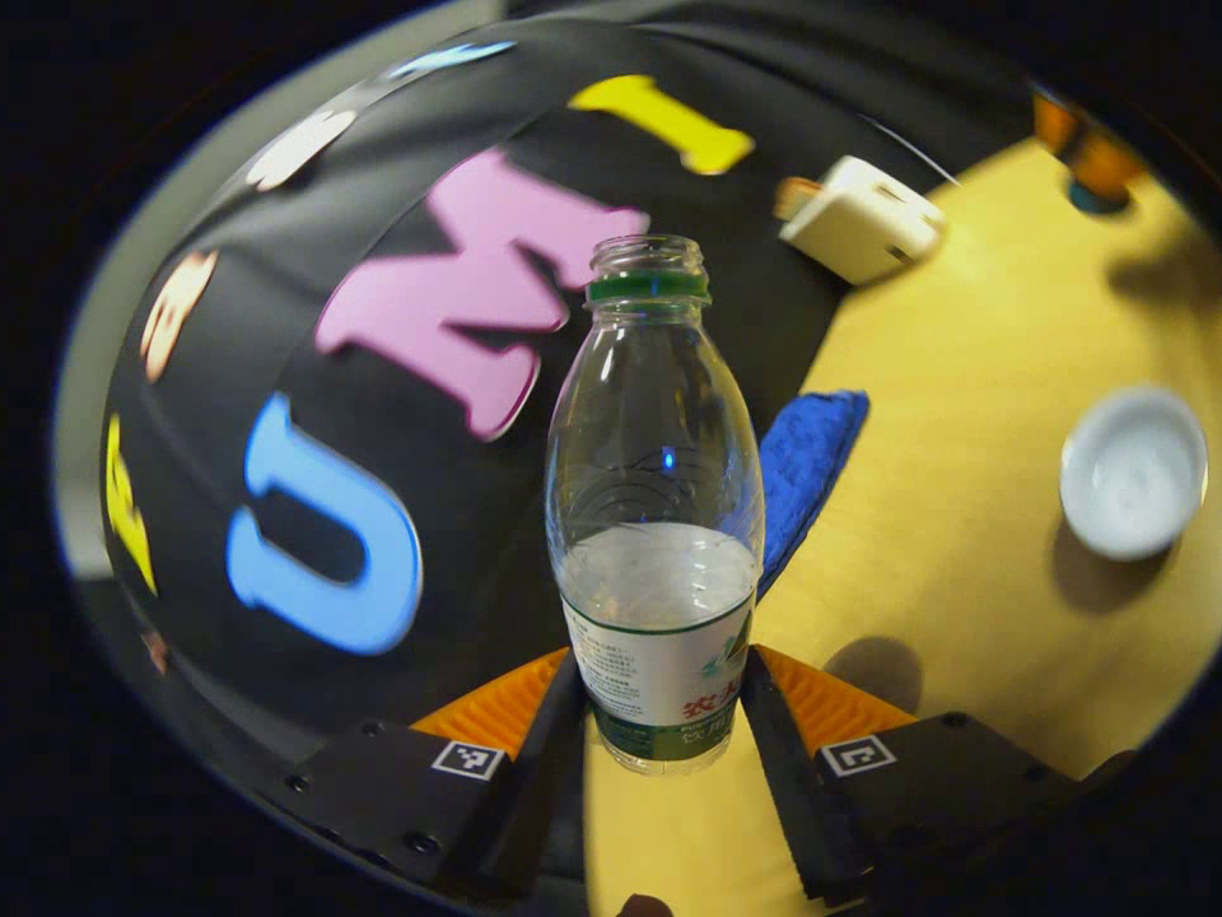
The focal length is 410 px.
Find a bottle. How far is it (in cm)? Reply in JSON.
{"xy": [652, 441], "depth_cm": 9.0}
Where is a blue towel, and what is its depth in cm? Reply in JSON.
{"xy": [810, 437], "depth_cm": 43.2}
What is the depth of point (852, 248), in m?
0.446
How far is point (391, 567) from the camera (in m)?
0.388
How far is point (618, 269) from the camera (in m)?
0.089
